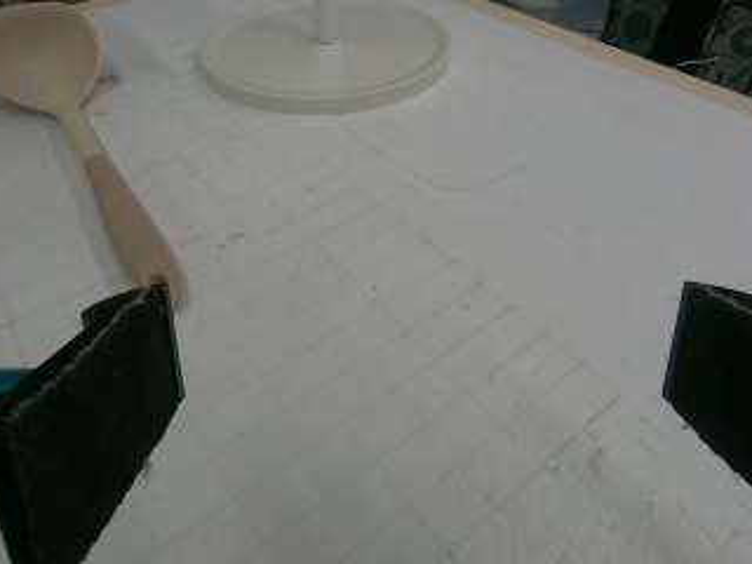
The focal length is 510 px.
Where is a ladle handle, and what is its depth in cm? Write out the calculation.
Pixel: (139, 243)
Edge pixels: (113, 242), (151, 223)
Span in the image = √((151 − 113)² + (242 − 223)²) = 42 px
Real span ≈ 2.0 cm
Distance = focal length × real span / span in the image = 510 × 2.0 / 42 = 24.3 cm
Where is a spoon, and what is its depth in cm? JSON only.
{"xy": [29, 41], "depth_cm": 38.1}
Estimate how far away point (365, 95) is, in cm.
35.8
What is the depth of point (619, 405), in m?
0.201
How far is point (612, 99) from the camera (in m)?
0.365
